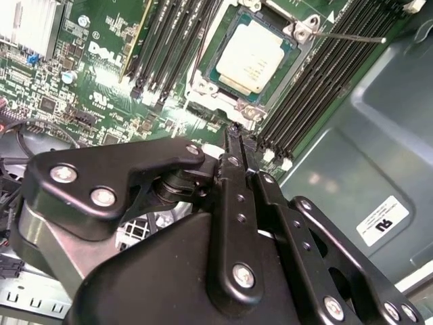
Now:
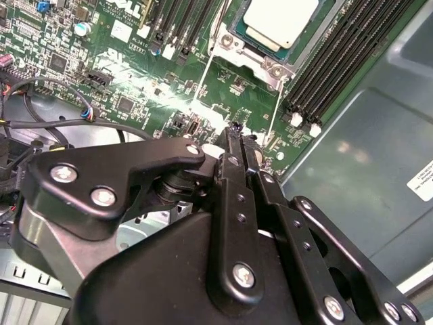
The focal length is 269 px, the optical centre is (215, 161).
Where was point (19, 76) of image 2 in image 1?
[12, 116]
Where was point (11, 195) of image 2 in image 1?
[3, 232]
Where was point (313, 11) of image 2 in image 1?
[281, 60]
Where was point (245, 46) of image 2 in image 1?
[219, 90]
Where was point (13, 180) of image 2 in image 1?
[5, 219]
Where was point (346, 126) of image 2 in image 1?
[314, 161]
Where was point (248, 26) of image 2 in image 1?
[221, 74]
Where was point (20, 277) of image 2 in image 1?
[13, 301]
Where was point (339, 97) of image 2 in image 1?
[309, 133]
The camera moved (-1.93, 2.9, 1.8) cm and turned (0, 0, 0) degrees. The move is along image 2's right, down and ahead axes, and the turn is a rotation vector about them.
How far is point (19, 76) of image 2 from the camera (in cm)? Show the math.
Match in image 1: (12, 116)
Lens distortion: small
Without the rotation = (12, 116) rotated by (0, 0, 0) degrees = (12, 116)
Shift in y = 116 − 76 = 40 px
Pixels from centre = 116 − 161 = -45 px
Depth = (focal length × move down − pixels from centre × move ahead) ÷ shift = (269 × 2.9 − (-45) × 1.8) ÷ 40 = (780.1 − (-81)) ÷ 40 = 861.1 ÷ 40 = 21.5 cm
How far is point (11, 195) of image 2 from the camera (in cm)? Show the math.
Match in image 1: (3, 232)
Lens distortion: small
Without the rotation = (3, 232) rotated by (0, 0, 0) degrees = (3, 232)
Shift in y = 232 − 195 = 37 px
Pixels from centre = 232 − 161 = 71 px
Depth = (focal length × move down − pixels from centre × move ahead) ÷ shift = (269 × 2.9 − 71 × 1.8) ÷ 37 = (780.1 − 127.8) ÷ 37 = 652.3 ÷ 37 = 17.6 cm
